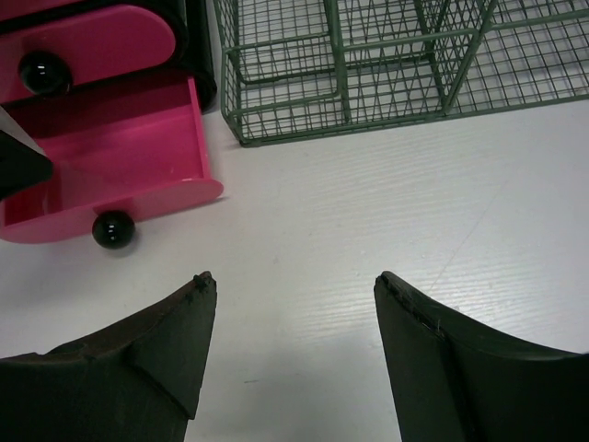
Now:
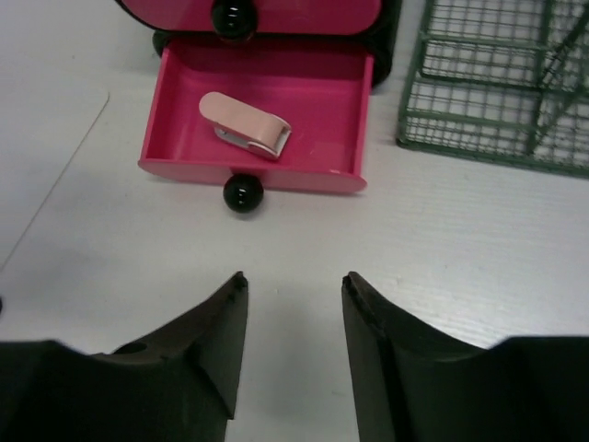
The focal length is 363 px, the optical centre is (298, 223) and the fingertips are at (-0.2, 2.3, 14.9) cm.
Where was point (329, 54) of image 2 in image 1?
[158, 88]
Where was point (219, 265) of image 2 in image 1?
[110, 308]
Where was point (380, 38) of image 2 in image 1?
[190, 60]
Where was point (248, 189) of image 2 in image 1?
[116, 223]
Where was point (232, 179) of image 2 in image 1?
[98, 219]
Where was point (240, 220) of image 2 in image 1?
[121, 258]
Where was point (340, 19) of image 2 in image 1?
[145, 53]
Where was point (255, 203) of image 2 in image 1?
[129, 236]
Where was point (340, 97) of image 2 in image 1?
[180, 121]
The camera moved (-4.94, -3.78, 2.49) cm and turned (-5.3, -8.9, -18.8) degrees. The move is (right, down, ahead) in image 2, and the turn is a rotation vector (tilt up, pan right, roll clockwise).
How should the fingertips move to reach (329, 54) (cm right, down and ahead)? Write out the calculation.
In image 1: (158, 88)
Lens distortion: small
Corrected for the turn = (158, 88) rotated by (5.3, 8.9, 18.8) degrees = (270, 25)
Parallax in x = 270 - 329 = -59 px
Pixels from centre = 270 - 298 = -28 px
Depth = (focal length × move right - pixels from centre × move ahead) / parallax = (363 × (-4.94) - (-28) × 2.49) / (-59) = (-1793.22 - (-69.72)) / (-59) = -1723.5 / (-59) = 29.2 cm
Right of the camera = (x - centre x) × depth / focal length = (329 - 298) × 29.2 / 363 = 2.5 cm
Down from the camera = (y - centre y) × depth / focal length = (54 - 223) × 29.2 / 363 = -13.6 cm
From the fingertips = (right, down, depth) - fingertips = (2.5, -13.6, 29.2) - (-0.2, 2.3, 14.9) = (2.7, -15.9, 14.3) cm
Between the fingers? no
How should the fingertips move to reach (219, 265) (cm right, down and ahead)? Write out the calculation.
In image 1: (110, 308)
Lens distortion: small
Corrected for the turn = (110, 308) rotated by (5.3, 8.9, 18.8) degrees = (167, 218)
Parallax in x = 167 - 219 = -52 px
Pixels from centre = 167 - 298 = -131 px
Depth = (focal length × move right - pixels from centre × move ahead) / parallax = (363 × (-4.94) - (-131) × 2.49) / (-52) = (-1793.22 - (-326.19)) / (-52) = -1467.03 / (-52) = 28.2 cm
Right of the camera = (x - centre x) × depth / focal length = (219 - 298) × 28.2 / 363 = -6.1 cm
Down from the camera = (y - centre y) × depth / focal length = (265 - 223) × 28.2 / 363 = 3.3 cm
From the fingertips = (right, down, depth) - fingertips = (-6.1, 3.3, 28.2) - (-0.2, 2.3, 14.9) = (-5.9, 1.0, 13.3) cm
Between the fingers? no
